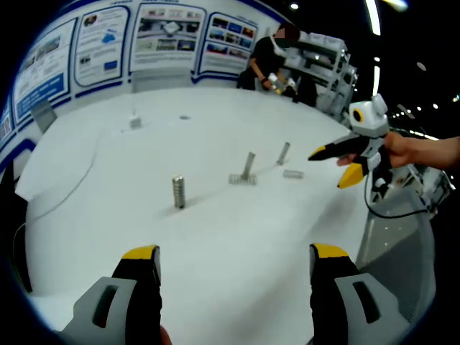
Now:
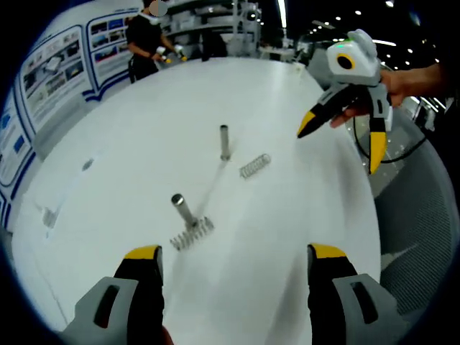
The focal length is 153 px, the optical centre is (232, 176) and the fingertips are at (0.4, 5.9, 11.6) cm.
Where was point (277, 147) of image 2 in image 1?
[312, 174]
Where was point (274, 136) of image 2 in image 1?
[314, 169]
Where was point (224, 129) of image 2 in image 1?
[287, 145]
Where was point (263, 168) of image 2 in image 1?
[297, 178]
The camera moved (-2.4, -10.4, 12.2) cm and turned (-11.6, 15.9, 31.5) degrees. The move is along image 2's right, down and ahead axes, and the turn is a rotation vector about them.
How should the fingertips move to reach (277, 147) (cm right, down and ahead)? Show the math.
In image 1: (312, 174)
Lens distortion: too large to triangulate
Estimated depth ~ 25.8 cm
Right of the camera ~ 8.0 cm
Down from the camera ~ -5.0 cm
From the fingertips = (right, down, depth) - fingertips = (8.0, -5.0, 25.8) - (0.4, 5.9, 11.6) = (7.6, -10.9, 14.2) cm
Is that point where the fingertips would close? no
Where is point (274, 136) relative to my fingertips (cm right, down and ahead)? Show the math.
In image 1: (314, 169)
Lens distortion: too large to triangulate
Estimated depth ~ 27.9 cm
Right of the camera ~ 8.1 cm
Down from the camera ~ -7.5 cm
From the fingertips = (right, down, depth) - fingertips = (8.1, -7.5, 27.9) - (0.4, 5.9, 11.6) = (7.7, -13.4, 16.3) cm
Is that point where the fingertips would close? no
